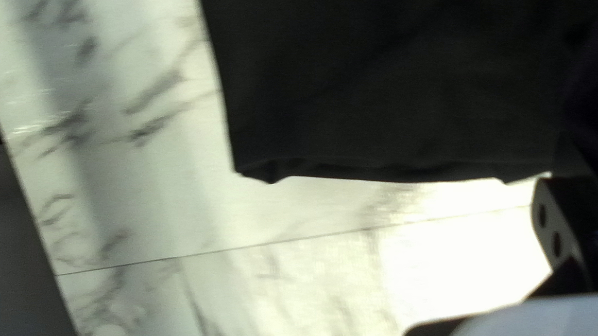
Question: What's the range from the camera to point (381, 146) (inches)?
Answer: 11.8 inches

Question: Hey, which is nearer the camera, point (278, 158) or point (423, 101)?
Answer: point (423, 101)

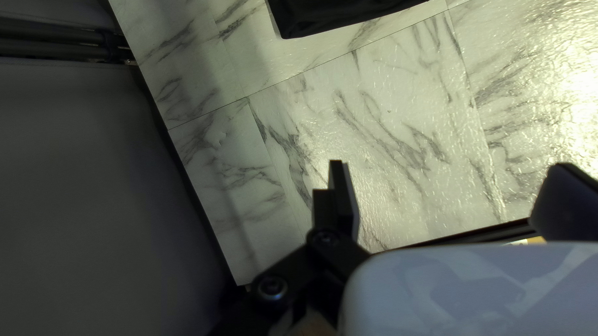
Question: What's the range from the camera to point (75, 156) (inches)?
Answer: 17.2 inches

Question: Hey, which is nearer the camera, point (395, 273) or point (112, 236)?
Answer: point (395, 273)

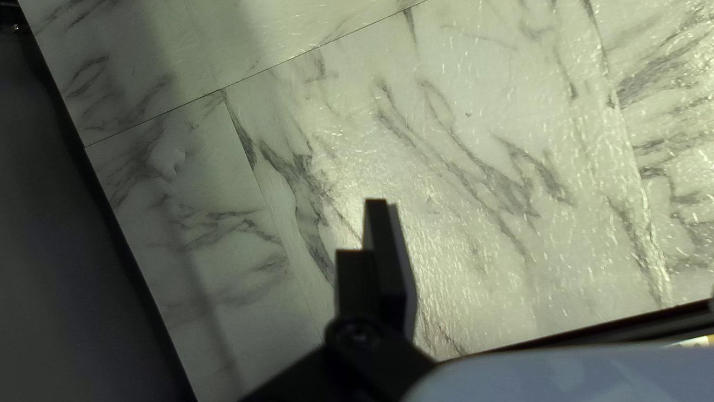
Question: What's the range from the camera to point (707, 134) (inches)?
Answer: 18.5 inches

